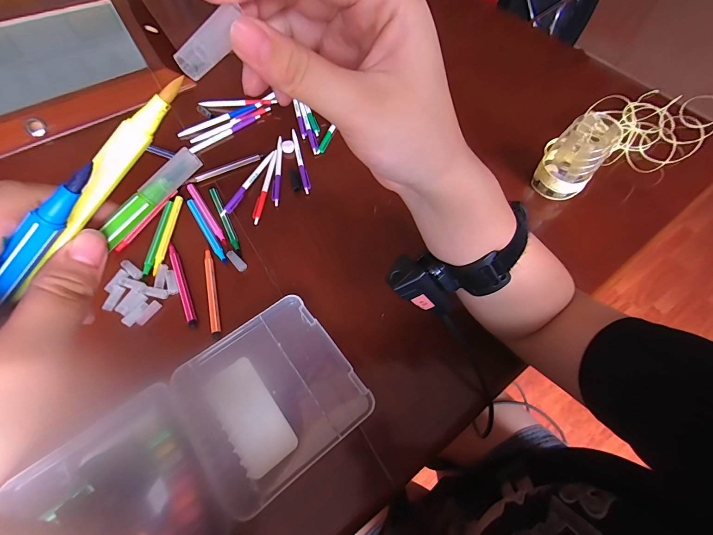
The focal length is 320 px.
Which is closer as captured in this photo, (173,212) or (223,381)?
(223,381)

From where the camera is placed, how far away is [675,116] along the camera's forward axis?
0.49 m

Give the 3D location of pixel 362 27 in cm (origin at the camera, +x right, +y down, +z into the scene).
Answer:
(0.3, -10.2, 13.5)

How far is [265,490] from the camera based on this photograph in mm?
284

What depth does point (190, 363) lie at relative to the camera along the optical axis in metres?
0.33

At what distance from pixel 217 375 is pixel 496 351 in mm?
294

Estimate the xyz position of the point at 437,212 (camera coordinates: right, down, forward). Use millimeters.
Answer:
(50, -34, 196)

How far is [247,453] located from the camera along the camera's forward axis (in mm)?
300

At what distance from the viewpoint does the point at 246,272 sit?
39.8 centimetres

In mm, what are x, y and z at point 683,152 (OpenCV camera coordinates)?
(524, -185, 508)

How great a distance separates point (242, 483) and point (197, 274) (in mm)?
233

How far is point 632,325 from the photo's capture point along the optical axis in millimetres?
258

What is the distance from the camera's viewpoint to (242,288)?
0.39m

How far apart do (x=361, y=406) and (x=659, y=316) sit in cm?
124.7

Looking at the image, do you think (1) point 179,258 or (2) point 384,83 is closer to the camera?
(2) point 384,83

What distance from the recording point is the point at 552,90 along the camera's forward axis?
0.55 meters

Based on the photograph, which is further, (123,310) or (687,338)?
(123,310)

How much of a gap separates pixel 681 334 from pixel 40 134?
82.7 centimetres

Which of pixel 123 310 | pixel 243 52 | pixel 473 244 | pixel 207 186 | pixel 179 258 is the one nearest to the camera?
pixel 243 52

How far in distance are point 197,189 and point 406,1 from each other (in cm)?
41.3

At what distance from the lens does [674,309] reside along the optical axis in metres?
1.07

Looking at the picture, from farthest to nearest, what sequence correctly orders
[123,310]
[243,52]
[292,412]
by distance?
[123,310] > [292,412] > [243,52]

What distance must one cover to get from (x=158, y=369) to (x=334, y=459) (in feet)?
1.02
